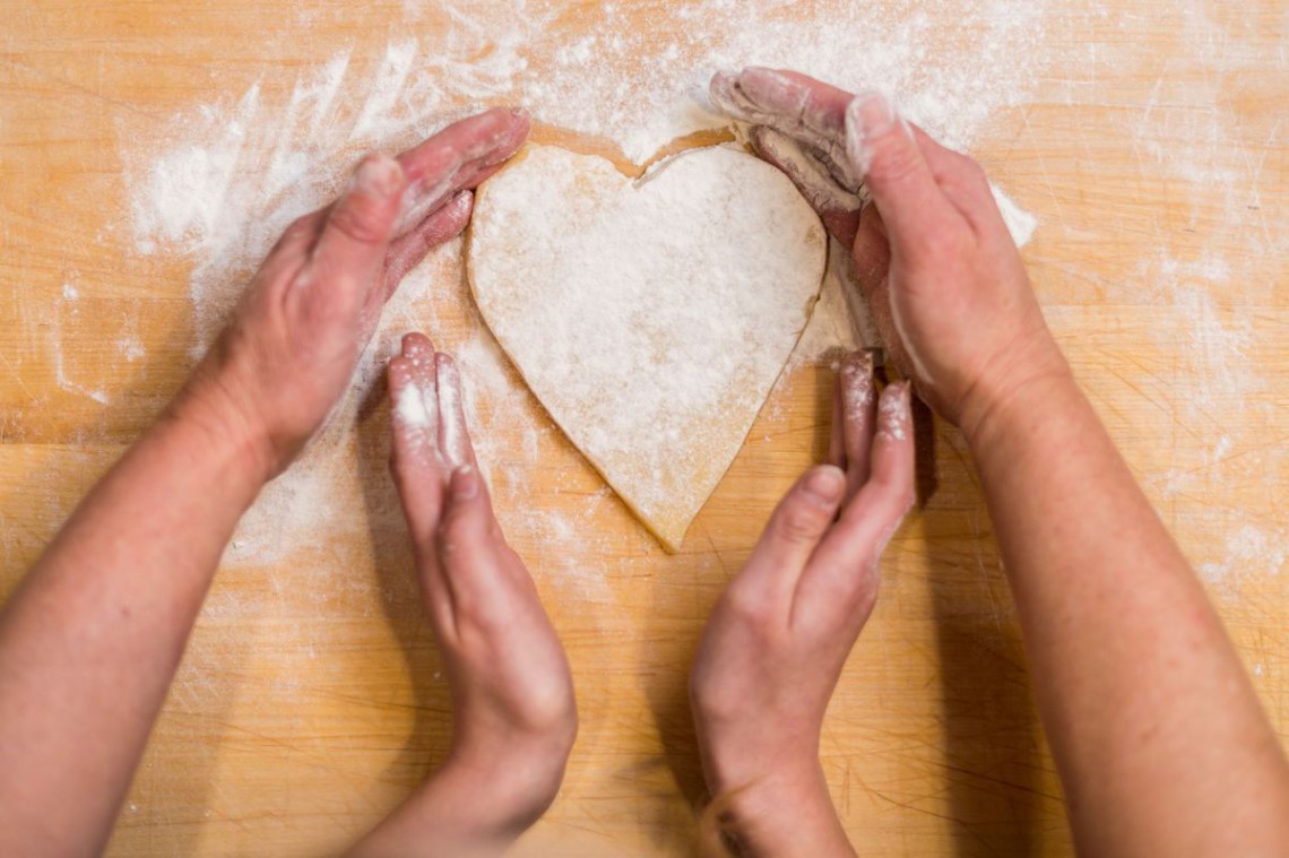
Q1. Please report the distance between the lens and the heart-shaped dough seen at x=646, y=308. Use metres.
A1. Roughly 0.662 metres

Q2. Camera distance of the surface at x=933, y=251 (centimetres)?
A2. Roughly 61.1 centimetres

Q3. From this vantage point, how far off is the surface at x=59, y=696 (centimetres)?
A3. Roughly 55.7 centimetres

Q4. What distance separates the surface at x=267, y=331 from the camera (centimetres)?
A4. Roughly 61.2 centimetres

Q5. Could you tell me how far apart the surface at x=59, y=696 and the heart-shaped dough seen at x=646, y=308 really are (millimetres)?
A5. Roughly 304 millimetres

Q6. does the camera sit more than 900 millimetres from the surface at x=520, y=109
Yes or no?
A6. No

